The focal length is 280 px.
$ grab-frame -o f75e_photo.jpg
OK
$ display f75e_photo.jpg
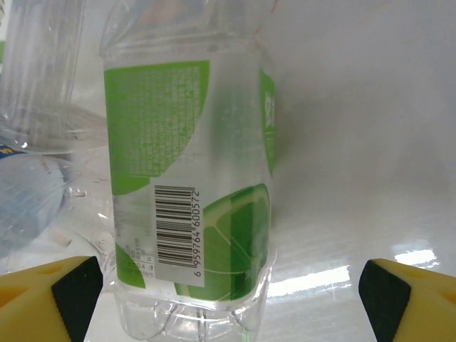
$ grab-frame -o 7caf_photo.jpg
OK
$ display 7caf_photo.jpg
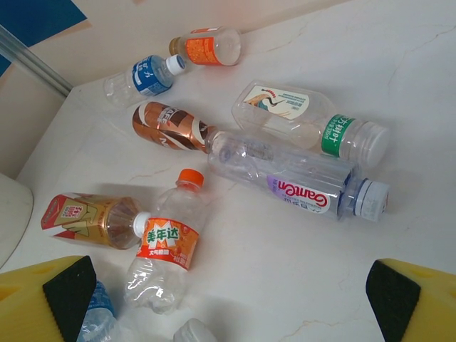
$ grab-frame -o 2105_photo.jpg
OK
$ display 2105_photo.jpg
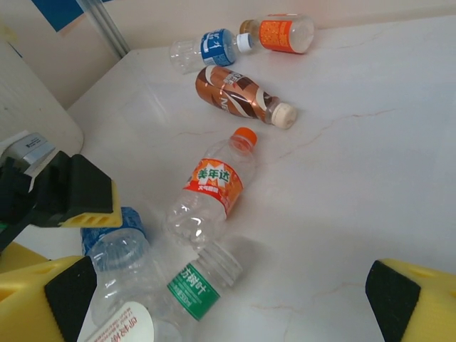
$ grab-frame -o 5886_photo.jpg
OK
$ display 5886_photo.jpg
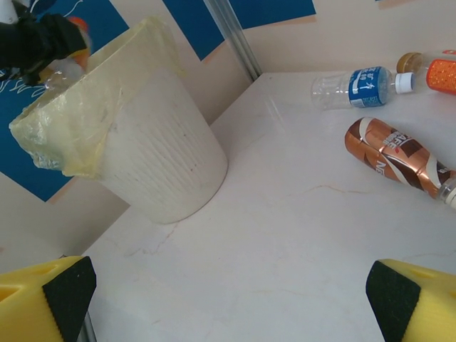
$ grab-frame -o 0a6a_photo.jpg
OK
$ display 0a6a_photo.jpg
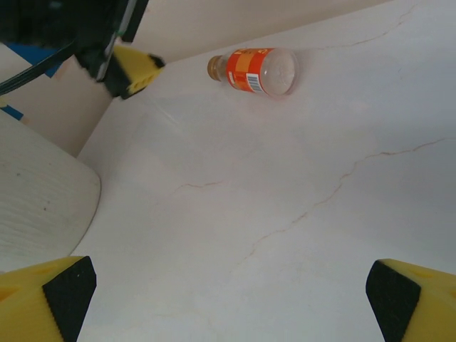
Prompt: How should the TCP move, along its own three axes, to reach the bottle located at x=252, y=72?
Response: right by 1.1 inches, up by 1.0 inches, forward by 11.8 inches

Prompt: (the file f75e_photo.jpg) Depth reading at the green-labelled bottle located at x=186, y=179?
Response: 3.3 inches

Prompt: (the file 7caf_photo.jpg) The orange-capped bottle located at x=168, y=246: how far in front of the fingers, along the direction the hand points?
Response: 5.6 inches

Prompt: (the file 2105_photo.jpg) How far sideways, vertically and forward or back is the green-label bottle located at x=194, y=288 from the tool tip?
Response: left by 1.1 inches, down by 4.5 inches, forward by 3.6 inches

